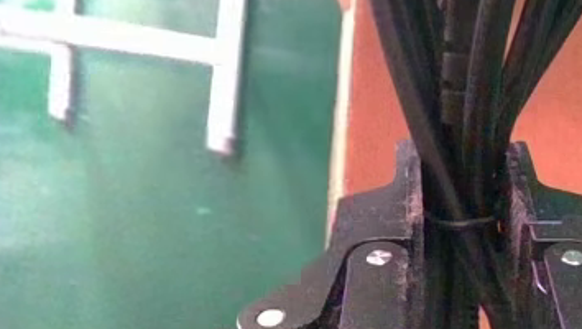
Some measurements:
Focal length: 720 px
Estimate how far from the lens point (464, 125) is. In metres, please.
0.136 m.
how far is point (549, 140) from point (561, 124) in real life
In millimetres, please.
Close to 9 mm.
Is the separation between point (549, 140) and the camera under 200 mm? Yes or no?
No
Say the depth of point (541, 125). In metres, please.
Its depth is about 0.309 m.
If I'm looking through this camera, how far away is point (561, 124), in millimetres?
I'd estimate 301 mm.
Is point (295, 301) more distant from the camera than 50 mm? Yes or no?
Yes
